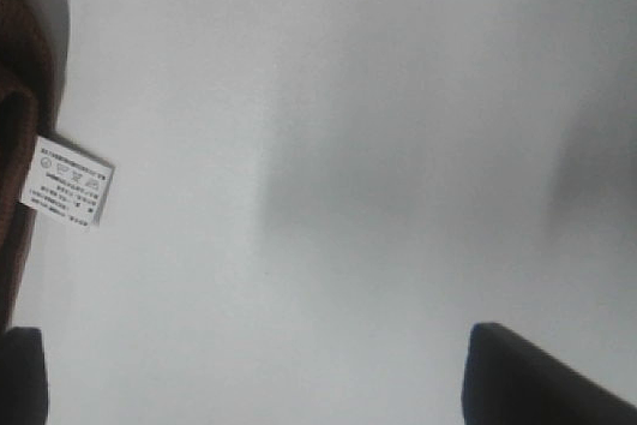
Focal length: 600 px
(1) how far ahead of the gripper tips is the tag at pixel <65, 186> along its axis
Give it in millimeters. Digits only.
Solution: 102
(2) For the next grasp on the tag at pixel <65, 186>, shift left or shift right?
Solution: left
